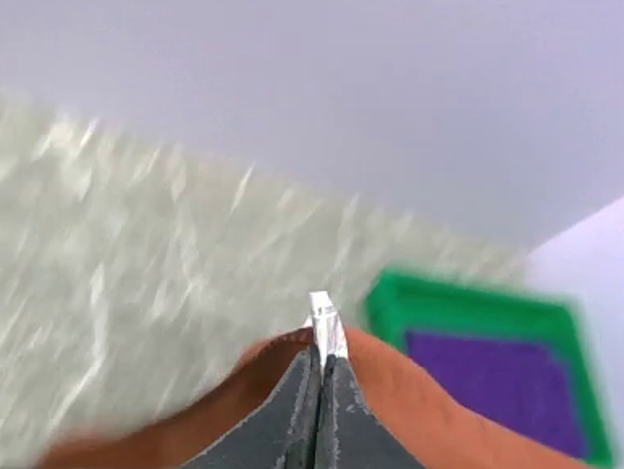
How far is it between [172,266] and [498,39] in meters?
0.395

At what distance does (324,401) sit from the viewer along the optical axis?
0.362ft

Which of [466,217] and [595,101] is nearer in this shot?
[595,101]

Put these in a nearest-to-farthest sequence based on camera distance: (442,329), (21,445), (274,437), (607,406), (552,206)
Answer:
(274,437)
(21,445)
(442,329)
(607,406)
(552,206)

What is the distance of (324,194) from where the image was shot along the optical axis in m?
0.830

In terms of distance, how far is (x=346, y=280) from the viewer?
0.780 m

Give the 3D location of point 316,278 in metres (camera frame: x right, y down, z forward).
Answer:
(0.006, 0.054, 0.756)

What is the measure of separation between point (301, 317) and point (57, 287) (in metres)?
0.260

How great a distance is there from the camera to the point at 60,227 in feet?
2.024

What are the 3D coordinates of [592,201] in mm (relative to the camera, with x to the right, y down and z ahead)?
(407, -48, 900)

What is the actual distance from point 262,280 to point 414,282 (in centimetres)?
18.5

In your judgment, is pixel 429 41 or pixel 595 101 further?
pixel 595 101

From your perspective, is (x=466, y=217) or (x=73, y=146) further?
(x=466, y=217)

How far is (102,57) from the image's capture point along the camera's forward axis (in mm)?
616

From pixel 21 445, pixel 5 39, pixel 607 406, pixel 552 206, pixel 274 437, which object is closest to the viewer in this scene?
pixel 274 437

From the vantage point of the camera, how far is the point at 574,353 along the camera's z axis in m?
0.884

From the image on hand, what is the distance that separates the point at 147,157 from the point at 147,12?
177mm

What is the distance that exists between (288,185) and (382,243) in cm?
14.9

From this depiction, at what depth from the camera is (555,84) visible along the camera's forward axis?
68.4cm

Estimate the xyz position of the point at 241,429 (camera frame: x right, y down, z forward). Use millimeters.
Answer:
(-11, 30, 96)

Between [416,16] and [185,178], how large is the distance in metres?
0.303

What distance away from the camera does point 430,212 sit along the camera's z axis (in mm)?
891

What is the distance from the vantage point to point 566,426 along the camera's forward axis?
795 millimetres
